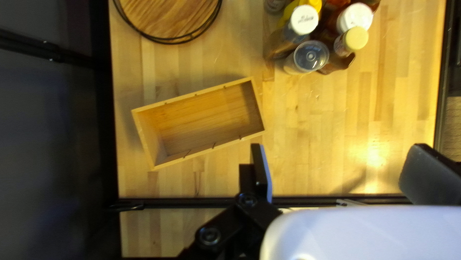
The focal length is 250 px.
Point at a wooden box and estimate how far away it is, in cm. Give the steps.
Position in the image: (189, 125)
Edges: (141, 140), (258, 105)
Apparent size = √((258 − 141)² + (140 − 105)²) = 122 px
True size ≈ 26.4 cm
Depth = focal length × true size / apparent size = 250 × 26.4 / 122 = 54.1 cm
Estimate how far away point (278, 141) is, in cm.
61.0
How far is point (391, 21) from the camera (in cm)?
57.4
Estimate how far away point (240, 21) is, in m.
0.580
